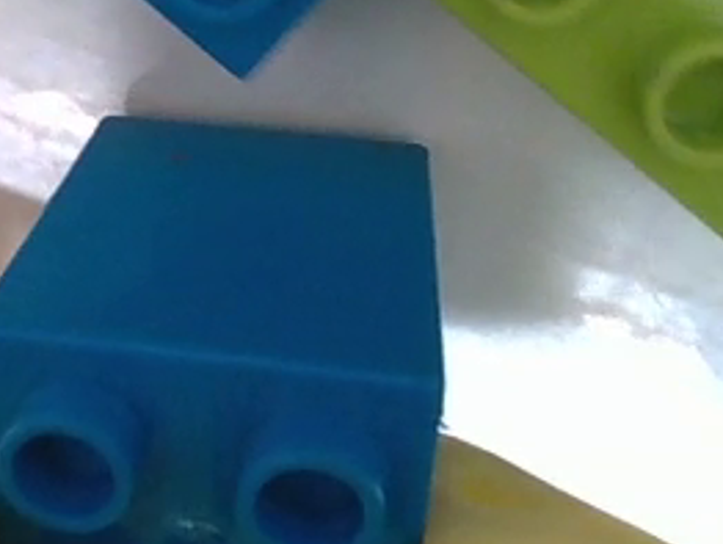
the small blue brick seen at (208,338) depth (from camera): 7.6 cm
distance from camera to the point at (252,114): 10.6 cm
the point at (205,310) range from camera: 7.9 cm
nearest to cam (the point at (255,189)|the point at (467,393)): the point at (255,189)
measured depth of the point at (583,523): 8.3 cm
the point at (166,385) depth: 7.5 cm
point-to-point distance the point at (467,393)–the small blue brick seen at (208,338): 5.0 cm
